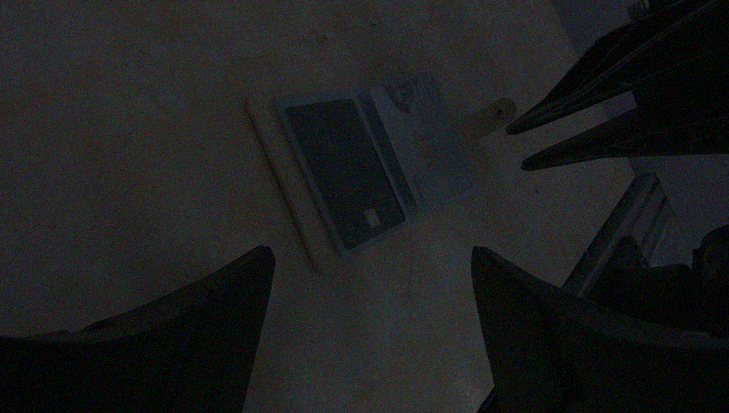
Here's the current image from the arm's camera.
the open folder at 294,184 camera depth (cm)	20.1
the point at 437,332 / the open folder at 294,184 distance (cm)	13.1
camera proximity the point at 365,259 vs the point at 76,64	point at 76,64
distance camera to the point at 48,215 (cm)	14.1
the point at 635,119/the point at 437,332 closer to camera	point at 635,119
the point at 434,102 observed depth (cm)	26.4
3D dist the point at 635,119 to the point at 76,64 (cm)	26.9
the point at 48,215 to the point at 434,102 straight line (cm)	22.3
